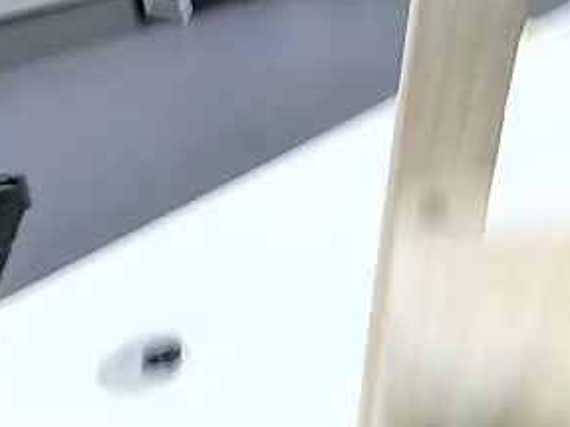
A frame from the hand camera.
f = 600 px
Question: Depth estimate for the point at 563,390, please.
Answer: About 3.7 centimeters.

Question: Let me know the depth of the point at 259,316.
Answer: Maybe 40.2 centimeters.

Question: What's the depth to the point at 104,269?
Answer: Around 48.2 centimeters.

